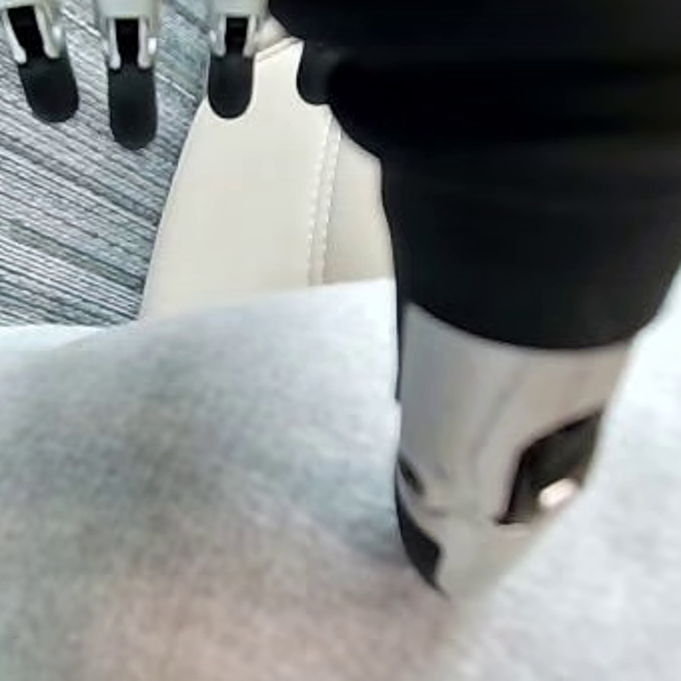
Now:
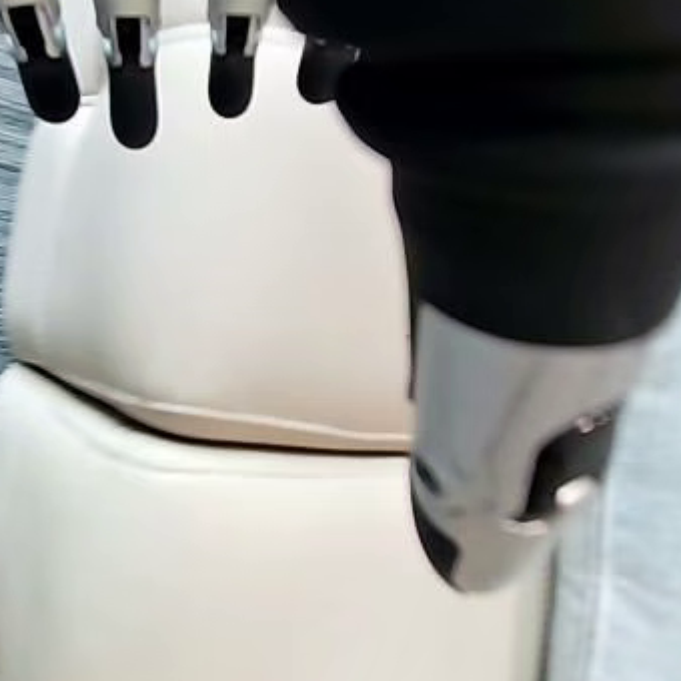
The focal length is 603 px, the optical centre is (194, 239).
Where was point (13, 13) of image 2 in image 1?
on the gripper
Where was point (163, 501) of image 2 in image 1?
out of view
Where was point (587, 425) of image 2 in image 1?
on the gripper
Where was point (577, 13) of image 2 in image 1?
on the gripper
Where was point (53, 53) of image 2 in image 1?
on the gripper
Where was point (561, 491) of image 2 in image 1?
on the gripper
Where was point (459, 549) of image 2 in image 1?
on the gripper
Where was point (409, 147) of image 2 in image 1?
on the gripper
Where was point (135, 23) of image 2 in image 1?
on the gripper
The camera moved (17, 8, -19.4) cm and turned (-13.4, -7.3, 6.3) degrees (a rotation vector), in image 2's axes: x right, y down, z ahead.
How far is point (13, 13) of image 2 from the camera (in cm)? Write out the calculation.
Same point in image 1: it moves with the camera, so can't triangulate
Depth: about 13.5 cm
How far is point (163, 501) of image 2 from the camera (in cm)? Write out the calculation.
Same point in image 1: out of view, so can't triangulate
Depth: about 28.5 cm
